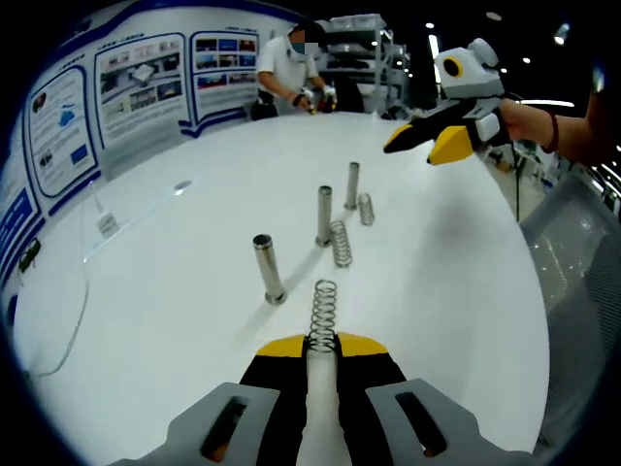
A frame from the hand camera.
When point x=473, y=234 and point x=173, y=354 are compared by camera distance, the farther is point x=473, y=234.
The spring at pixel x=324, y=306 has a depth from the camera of 15 cm.
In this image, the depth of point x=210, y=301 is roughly 15 cm.
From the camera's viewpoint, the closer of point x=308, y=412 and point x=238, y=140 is point x=308, y=412.
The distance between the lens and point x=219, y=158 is 46 cm.
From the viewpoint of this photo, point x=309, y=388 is 10 cm away.
